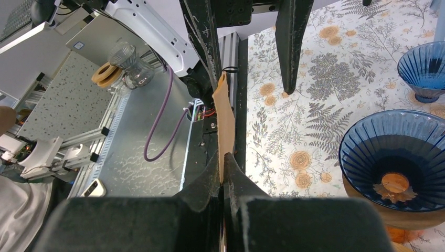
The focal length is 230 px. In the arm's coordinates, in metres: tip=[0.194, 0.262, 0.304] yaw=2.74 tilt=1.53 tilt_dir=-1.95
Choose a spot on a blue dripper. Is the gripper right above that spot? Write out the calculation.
Blue dripper: pixel (395, 168)
Going straight down, the gripper lands at: (310, 240)
Error right in the picture ~ 0.125 m
Error up in the picture ~ 0.040 m
Picture right, in the arm's axes = (cos(yaw), sin(yaw)) = (cos(2.74), sin(2.74)) = (-0.920, 0.391)
Picture up, in the arm's axes = (-sin(yaw), cos(yaw)) = (-0.391, -0.920)
Move = error right * picture right + error up * picture up = 0.125 * (-0.920, 0.391) + 0.040 * (-0.391, -0.920) = (-0.131, 0.012) m
Target = tip + move = (0.194, 0.262) + (-0.131, 0.012) = (0.063, 0.274) m
Length of the move = sqrt((-0.131)**2 + 0.012**2) = 0.132 m
Lined up (within 0.02 m)? 0.132 >= 0.02, so no
